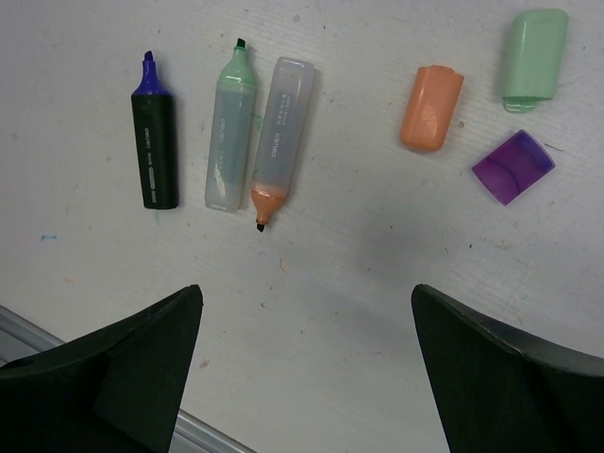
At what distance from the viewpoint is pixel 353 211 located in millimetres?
226

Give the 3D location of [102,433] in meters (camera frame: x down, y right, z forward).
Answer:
(0.042, -0.043, 0.077)

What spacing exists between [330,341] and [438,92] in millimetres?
163

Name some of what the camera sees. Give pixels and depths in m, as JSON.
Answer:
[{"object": "loose peach cap", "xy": [431, 108], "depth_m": 0.188}]

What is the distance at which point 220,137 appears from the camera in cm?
22.4

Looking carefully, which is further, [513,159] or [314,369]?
[314,369]

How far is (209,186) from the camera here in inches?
9.14

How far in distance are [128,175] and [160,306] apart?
179 mm

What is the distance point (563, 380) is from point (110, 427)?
3.54 inches

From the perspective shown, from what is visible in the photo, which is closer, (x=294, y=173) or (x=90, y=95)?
(x=294, y=173)

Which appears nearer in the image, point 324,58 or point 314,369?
point 324,58

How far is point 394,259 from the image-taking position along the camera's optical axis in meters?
0.23

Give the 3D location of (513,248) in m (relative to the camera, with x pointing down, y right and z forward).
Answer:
(0.009, 0.115, 0.207)

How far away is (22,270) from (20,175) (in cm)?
7.9

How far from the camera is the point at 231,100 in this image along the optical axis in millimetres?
219

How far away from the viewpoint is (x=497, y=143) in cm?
19.9

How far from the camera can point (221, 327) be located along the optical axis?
0.27 metres

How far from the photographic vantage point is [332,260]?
235mm
